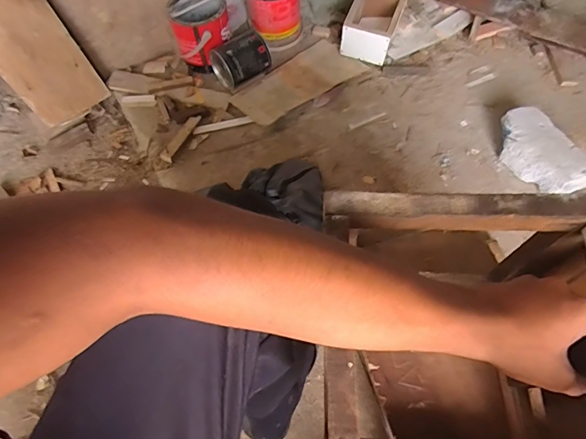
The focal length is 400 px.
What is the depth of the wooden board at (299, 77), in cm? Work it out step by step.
Edges: (230, 100), (368, 68)
True span ≈ 37.6 cm
Apparent span = √((368 − 230)² + (100 − 68)²) = 142 px
Distance from the camera = focal length × true span / apparent span = 400 × 37.6 / 142 = 105.9 cm
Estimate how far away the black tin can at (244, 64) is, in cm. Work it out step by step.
Edges: (214, 74), (266, 45)
True span ≈ 15.7 cm
Apparent span = √((266 − 214)² + (74 − 45)²) = 60 px
Distance from the camera = focal length × true span / apparent span = 400 × 15.7 / 60 = 104.7 cm
